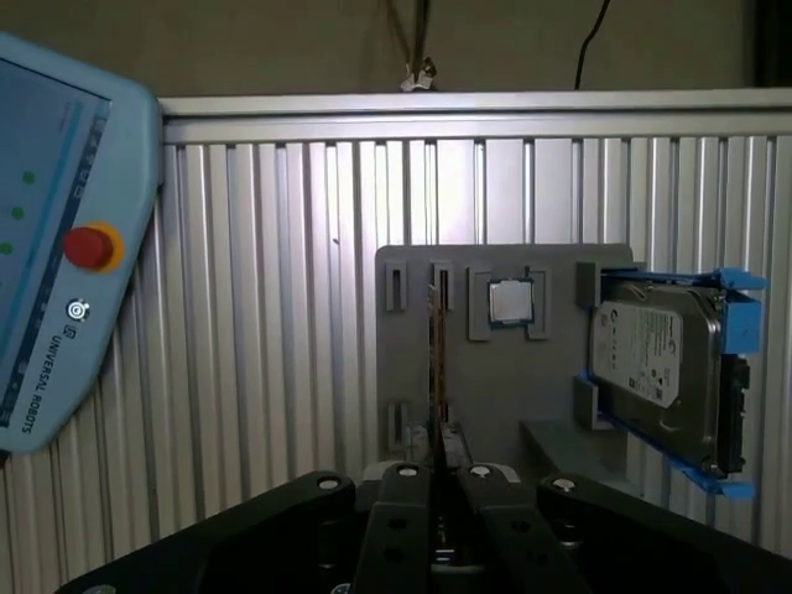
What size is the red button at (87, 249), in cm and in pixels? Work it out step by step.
True size ≈ 2.8 cm
Edges: (86, 268), (90, 227)
Size in the image = √((90 - 86)² + (268 - 227)²) = 41 px
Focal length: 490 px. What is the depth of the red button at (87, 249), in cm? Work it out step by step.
Distance from the camera = focal length · true size / size in the image = 490 · 2.8 / 41 = 33.5 cm
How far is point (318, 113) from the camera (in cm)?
38.1
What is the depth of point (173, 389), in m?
0.398
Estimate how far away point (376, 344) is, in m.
0.391
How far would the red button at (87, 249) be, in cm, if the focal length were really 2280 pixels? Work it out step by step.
Distance from the camera = focal length · true size / size in the image = 2280 · 2.8 / 41 = 155.7 cm
